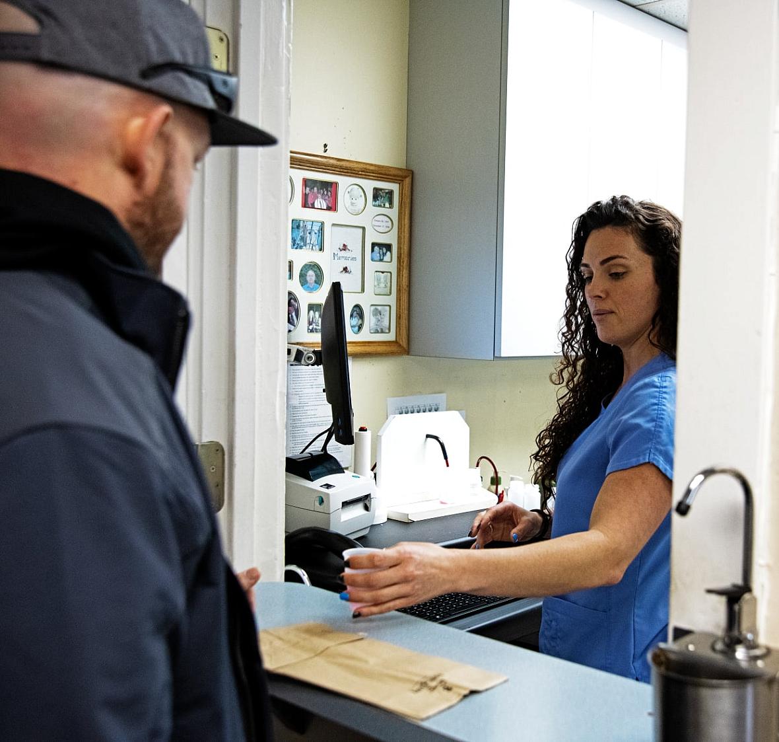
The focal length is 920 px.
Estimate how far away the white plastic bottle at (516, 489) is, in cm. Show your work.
Opposite edges: (516, 475), (515, 504)
Physical size: about 8.9 cm
Apparent size = sqrt((516 - 515)^2 + (504 - 475)^2) = 29 px
Depth = focal length * physical size / apparent size = 920 * 8.9 / 29 = 282.3 cm
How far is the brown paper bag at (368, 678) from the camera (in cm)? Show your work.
Opposite edges: (260, 630), (480, 692)
Physical size: about 26.8 cm
Apparent size = sqrt((480 - 260)^2 + (692 - 630)^2) = 229 px
Depth = focal length * physical size / apparent size = 920 * 26.8 / 229 = 107.7 cm
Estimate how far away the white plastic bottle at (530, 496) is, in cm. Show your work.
Opposite edges: (531, 483), (531, 510)
Physical size: about 8.5 cm
Apparent size = 510 - 483 = 27 px
Depth = focal length * physical size / apparent size = 920 * 8.5 / 27 = 289.6 cm
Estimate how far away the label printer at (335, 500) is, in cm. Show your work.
Opposite edges: (284, 495), (375, 495)
Physical size: about 22.9 cm
Apparent size = 375 - 284 = 91 px
Depth = focal length * physical size / apparent size = 920 * 22.9 / 91 = 231.5 cm
